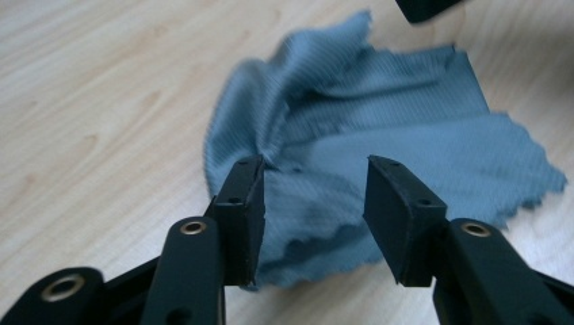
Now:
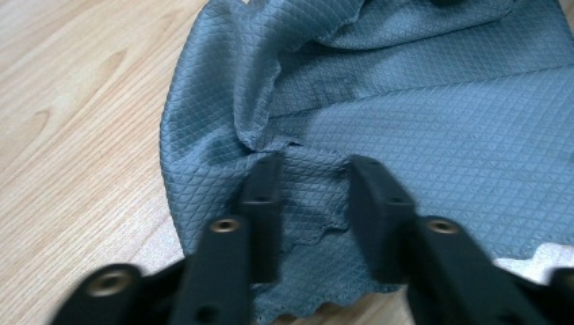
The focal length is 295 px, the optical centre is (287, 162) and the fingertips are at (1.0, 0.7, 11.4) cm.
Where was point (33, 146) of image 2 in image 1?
[82, 163]
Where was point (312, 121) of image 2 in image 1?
[309, 148]
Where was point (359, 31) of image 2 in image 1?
[343, 85]
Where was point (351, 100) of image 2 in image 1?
[337, 134]
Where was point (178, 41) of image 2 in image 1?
[203, 85]
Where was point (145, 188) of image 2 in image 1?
[179, 196]
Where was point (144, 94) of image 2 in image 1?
[176, 125]
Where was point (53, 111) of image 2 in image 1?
[99, 136]
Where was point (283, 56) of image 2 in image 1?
[289, 99]
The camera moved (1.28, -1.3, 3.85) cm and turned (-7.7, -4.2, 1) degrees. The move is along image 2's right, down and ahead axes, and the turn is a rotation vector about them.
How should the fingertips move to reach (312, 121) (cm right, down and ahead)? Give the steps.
Match in image 1: (309, 148)
Lens distortion: small
With the camera's turn undone = (309, 148) rotated by (7.7, 4.2, -1) degrees = (331, 107)
Shift in x = 331 - 312 = 19 px
Pixels from centre = 331 - 287 = 44 px
Depth = (focal length × move right - pixels from centre × move ahead) / shift = (295 × 1.28 - 44 × 3.85) / 19 = (377.6 - 169.4) / 19 = 208.2 / 19 = 11.0 cm
Right of the camera = (x - centre x) × depth / focal length = (312 - 287) × 11.0 / 295 = 0.9 cm
Down from the camera = (y - centre y) × depth / focal length = (121 - 162) × 11.0 / 295 = -1.5 cm
From the fingertips = (right, down, depth) - fingertips = (0.9, -1.5, 11.0) - (1.0, 0.7, 11.4) = (-0.1, -2.2, -0.4) cm
Between the fingers? no
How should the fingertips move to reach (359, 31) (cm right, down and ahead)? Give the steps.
Match in image 1: (343, 85)
Lens distortion: small
With the camera's turn undone = (343, 85) rotated by (7.7, 4.2, -1) degrees = (367, 38)
Shift in x = 367 - 359 = 8 px, too small to triangulate
Depth ≈ 11.8 cm
Right of the camera = (x - centre x) × depth / focal length = (359 - 287) × 11.8 / 295 = 2.9 cm
Down from the camera = (y - centre y) × depth / focal length = (31 - 162) × 11.8 / 295 = -5.2 cm
From the fingertips = (right, down, depth) - fingertips = (2.9, -5.2, 11.8) - (1.0, 0.7, 11.4) = (1.9, -5.9, 0.4) cm
Between the fingers? no
